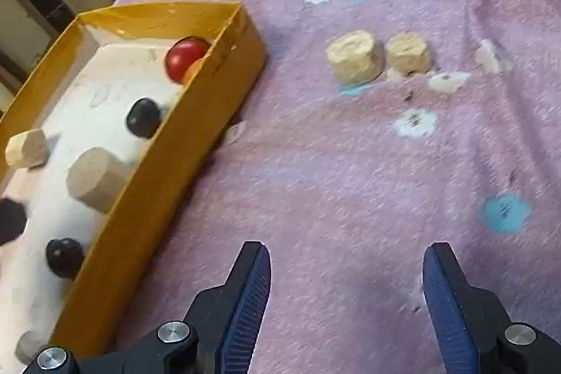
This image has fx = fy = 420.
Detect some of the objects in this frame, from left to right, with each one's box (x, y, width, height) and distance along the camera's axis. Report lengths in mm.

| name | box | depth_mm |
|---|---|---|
| beige wooden block | [5, 129, 44, 41] | 280 |
| beige wooden block | [14, 329, 33, 37] | 176 |
| black ball | [45, 238, 39, 41] | 209 |
| beige wooden block | [67, 147, 63, 67] | 219 |
| black ball | [125, 98, 38, 41] | 252 |
| red ball | [164, 36, 46, 48] | 259 |
| beige wooden block | [325, 30, 57, 55] | 215 |
| beige wooden block | [386, 32, 46, 44] | 206 |

